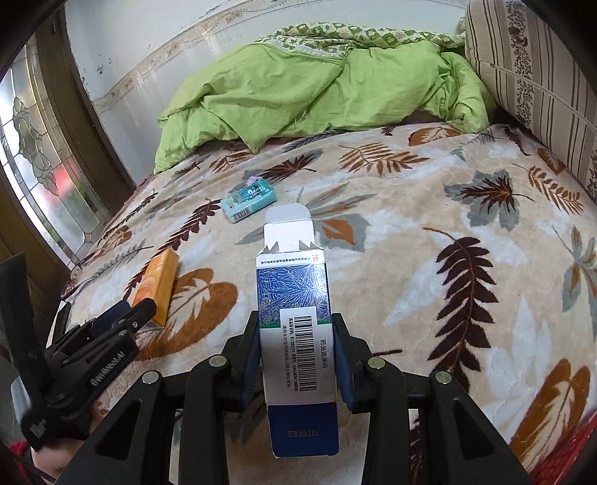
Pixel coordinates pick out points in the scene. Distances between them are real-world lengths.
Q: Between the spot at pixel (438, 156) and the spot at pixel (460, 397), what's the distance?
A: 38.2 cm
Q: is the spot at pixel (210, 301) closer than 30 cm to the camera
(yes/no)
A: Yes
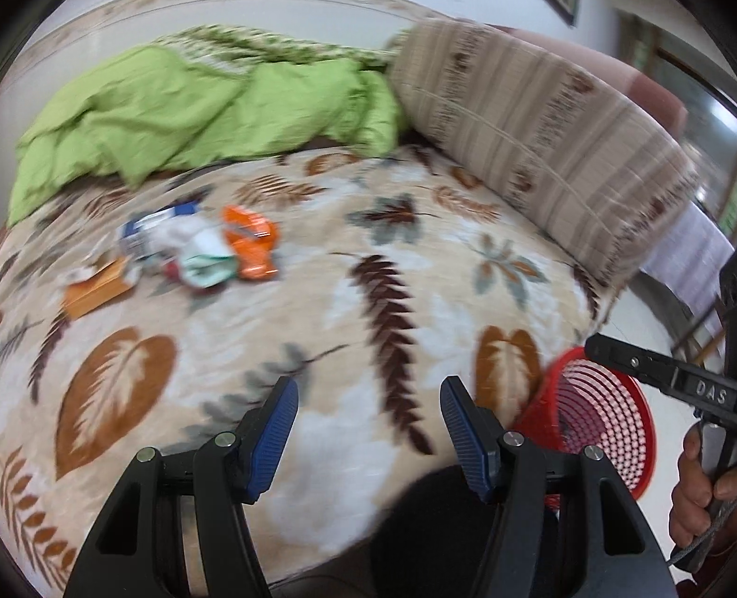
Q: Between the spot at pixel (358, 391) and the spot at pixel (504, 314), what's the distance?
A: 19.8 cm
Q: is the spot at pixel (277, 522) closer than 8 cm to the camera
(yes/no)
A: No
